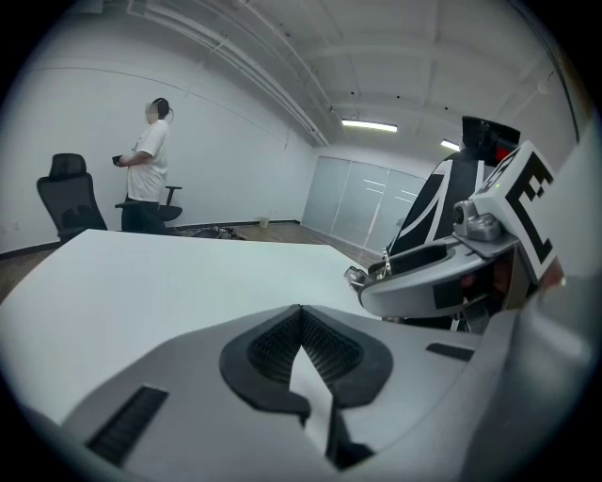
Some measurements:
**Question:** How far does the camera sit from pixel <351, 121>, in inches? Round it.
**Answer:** 104 in or so.

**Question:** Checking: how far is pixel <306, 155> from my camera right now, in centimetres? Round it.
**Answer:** 425 cm, roughly.

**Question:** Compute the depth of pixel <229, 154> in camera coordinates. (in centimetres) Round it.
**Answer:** 224 cm from the camera.

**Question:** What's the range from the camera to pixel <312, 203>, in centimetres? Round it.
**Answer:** The depth is 475 cm.

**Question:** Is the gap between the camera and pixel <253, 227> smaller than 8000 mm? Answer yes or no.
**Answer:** yes

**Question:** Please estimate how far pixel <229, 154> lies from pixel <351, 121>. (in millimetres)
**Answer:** Around 2803 mm.

